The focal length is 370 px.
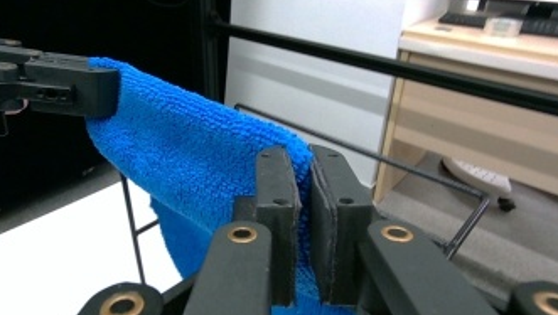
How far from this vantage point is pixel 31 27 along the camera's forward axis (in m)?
1.121

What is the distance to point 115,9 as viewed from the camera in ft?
4.266

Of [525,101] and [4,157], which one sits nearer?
[525,101]

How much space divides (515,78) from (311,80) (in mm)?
739

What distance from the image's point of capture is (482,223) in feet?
4.993

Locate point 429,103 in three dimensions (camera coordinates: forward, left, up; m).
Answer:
(1.329, -0.535, 0.194)

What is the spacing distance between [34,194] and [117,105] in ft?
5.252

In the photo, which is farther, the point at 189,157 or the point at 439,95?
the point at 439,95

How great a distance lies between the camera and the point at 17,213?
1.442 m

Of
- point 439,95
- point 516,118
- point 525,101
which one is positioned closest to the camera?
point 525,101

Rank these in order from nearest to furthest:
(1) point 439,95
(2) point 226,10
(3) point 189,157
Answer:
(3) point 189,157
(1) point 439,95
(2) point 226,10

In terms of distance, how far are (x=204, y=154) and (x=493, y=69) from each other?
121.0cm

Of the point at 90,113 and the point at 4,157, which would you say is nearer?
the point at 90,113

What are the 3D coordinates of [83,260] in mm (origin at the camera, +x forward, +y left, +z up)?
(487, 266, -140)

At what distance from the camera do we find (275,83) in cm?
170.6

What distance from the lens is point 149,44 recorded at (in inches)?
57.40

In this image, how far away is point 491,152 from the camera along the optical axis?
4.106 feet

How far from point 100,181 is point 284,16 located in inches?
43.46

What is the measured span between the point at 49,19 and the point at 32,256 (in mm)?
981

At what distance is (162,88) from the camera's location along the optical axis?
0.171m

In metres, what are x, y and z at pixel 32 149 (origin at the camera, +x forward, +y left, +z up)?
(1.399, 0.973, 0.033)

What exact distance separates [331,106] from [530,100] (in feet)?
2.655

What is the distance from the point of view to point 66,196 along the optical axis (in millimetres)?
1548
